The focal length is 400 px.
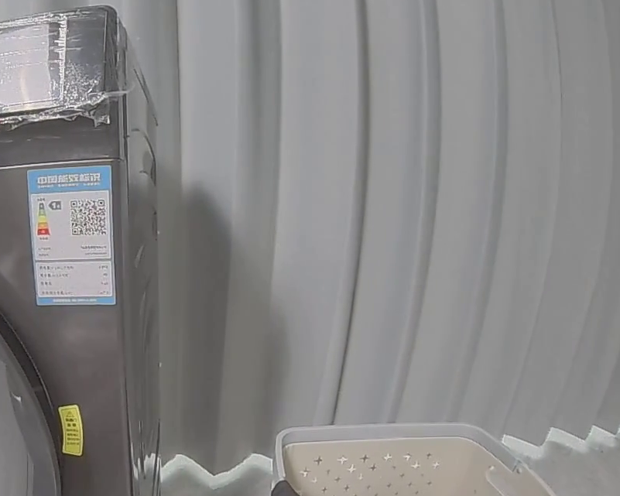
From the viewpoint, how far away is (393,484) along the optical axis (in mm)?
649

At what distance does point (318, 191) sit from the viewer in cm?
91.5

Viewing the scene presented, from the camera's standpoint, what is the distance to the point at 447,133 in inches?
40.87

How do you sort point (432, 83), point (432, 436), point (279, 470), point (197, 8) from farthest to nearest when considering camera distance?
point (432, 83), point (197, 8), point (432, 436), point (279, 470)

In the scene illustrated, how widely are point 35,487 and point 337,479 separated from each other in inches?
19.76

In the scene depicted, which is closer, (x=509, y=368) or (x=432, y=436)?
(x=432, y=436)

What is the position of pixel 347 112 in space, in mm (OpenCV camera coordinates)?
(86, -281, 881)

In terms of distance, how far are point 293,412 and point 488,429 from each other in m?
0.618

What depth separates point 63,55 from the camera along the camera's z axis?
0.255 metres

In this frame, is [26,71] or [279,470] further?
[279,470]

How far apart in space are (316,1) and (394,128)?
12.67 inches

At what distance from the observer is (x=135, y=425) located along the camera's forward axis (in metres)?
0.332

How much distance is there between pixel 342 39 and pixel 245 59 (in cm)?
21.3

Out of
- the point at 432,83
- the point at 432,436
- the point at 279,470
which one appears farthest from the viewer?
the point at 432,83

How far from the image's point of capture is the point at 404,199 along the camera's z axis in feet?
3.166

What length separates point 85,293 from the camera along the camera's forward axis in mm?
280

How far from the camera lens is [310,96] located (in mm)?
904

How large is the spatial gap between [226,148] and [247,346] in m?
0.427

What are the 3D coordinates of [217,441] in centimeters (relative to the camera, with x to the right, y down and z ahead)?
(-19.7, 45.4, 86.7)

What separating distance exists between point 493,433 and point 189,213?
41.70 inches

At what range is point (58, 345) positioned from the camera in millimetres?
277

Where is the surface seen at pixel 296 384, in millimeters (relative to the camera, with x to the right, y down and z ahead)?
(-23, 328, 963)

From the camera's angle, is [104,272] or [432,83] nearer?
[104,272]
